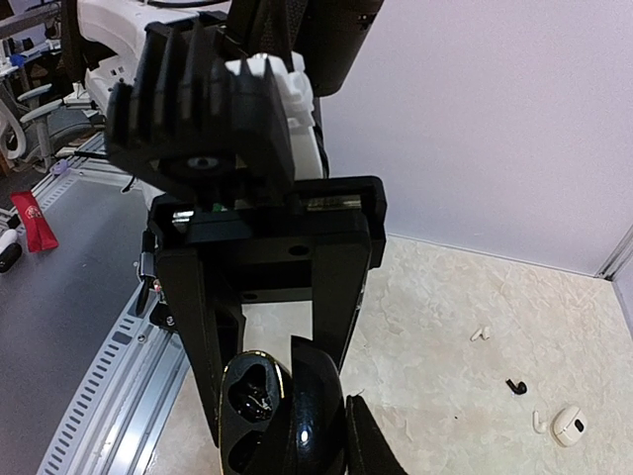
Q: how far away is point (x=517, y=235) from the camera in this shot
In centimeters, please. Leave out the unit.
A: 55.0
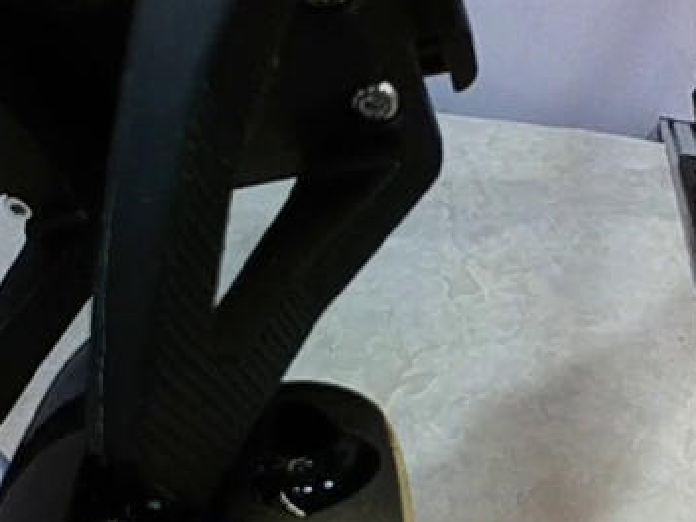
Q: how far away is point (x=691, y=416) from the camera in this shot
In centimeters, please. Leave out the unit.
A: 39.3
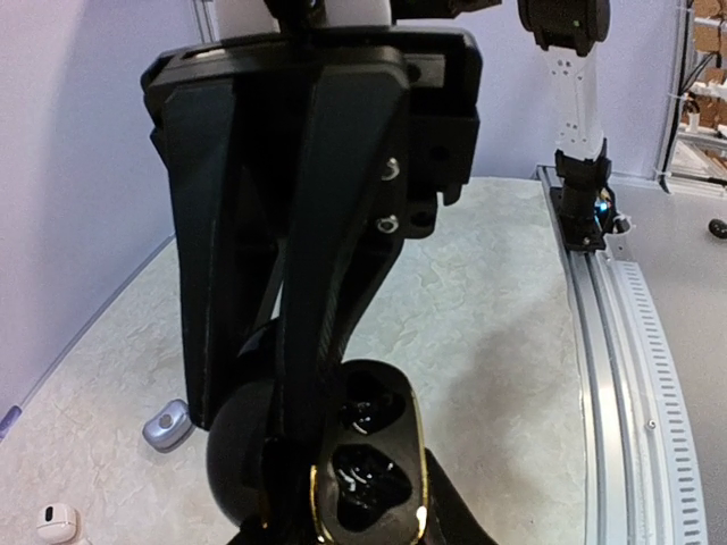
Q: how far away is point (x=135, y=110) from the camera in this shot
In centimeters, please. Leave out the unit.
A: 62.0
